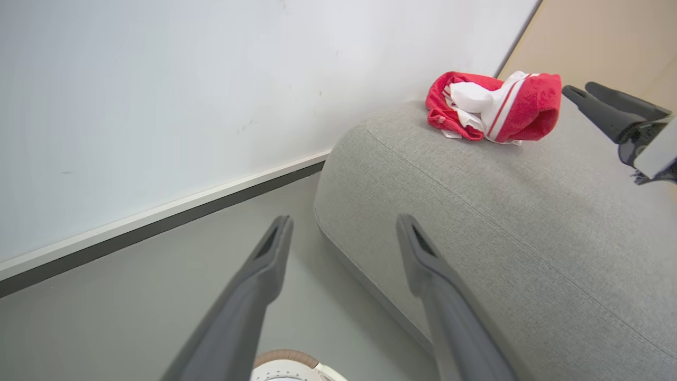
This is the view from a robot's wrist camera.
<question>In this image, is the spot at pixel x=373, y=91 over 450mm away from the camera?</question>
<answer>Yes</answer>
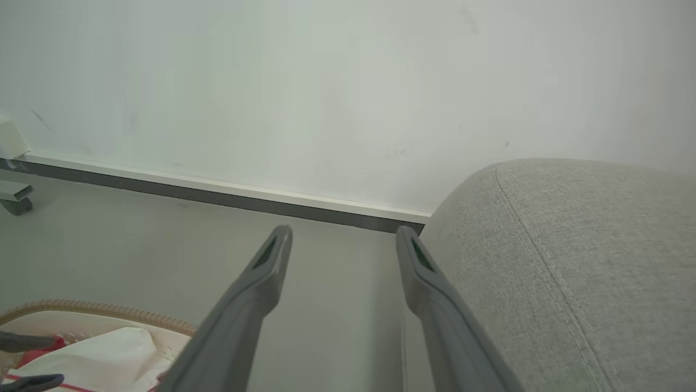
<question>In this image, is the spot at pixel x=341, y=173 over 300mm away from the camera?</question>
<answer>Yes</answer>
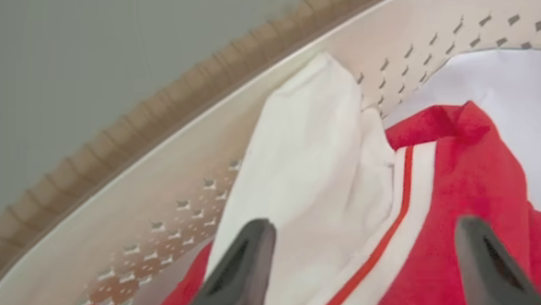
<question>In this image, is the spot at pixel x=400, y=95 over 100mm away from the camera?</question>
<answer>Yes</answer>
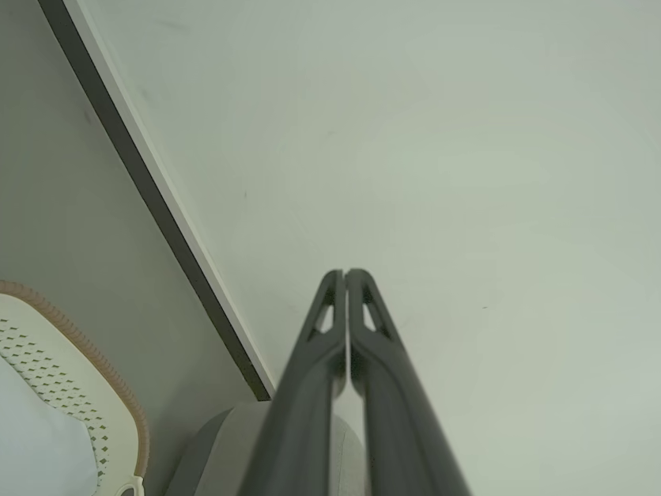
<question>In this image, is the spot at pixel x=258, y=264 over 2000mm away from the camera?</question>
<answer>No</answer>
